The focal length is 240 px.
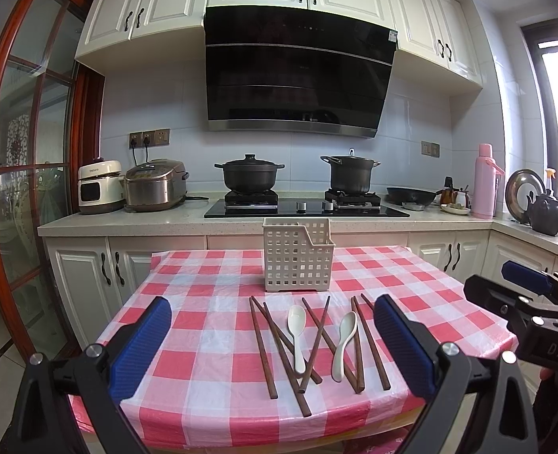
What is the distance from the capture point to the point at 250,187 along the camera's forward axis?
38.26 inches

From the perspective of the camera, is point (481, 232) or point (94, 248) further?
point (481, 232)

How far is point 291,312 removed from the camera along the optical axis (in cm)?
41.1

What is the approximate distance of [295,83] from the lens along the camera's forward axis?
1.019 meters

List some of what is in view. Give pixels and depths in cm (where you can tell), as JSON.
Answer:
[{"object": "glass sliding door", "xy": [16, 159]}, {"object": "pink thermos", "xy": [484, 181]}, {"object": "rice cooker", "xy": [155, 185], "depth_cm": 89.8}, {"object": "cream perforated utensil basket", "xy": [298, 260], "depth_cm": 49.8}, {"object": "kitchen counter", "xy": [179, 223], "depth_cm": 73.3}, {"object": "stove", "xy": [306, 207]}]

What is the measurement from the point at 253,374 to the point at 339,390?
11.7 cm

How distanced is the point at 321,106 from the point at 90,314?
4.823ft

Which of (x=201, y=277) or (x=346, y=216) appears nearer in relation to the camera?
(x=201, y=277)

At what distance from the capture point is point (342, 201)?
101.3 cm

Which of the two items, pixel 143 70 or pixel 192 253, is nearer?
pixel 192 253

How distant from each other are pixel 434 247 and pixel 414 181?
2.299 feet

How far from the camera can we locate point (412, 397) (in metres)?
0.233

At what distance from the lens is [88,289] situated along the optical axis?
2.485ft

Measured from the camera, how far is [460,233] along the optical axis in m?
0.898

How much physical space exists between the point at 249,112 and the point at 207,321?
1.016 meters

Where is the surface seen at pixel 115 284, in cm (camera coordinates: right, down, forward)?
(-62.4, 22.0, 76.7)

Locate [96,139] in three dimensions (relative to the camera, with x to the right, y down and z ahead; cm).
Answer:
(-108.9, -52.9, 109.4)

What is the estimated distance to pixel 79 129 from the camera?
3.286 ft
